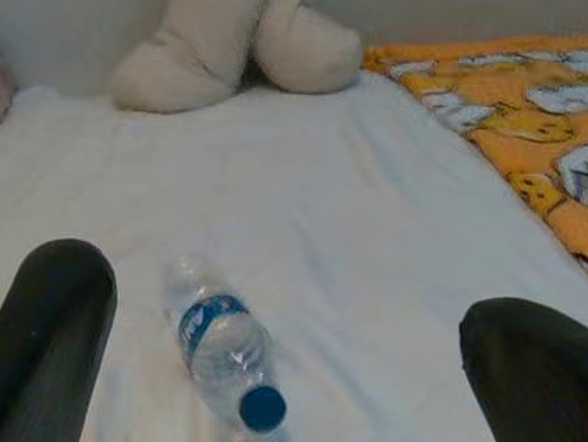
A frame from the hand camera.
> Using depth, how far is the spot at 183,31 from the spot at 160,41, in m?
0.049 meters
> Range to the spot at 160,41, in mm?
1041 millimeters
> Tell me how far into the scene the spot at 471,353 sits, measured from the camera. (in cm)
10.3 centimeters
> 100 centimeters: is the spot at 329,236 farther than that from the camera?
no
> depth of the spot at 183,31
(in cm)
102.5 centimeters
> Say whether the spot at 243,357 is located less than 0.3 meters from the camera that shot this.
no
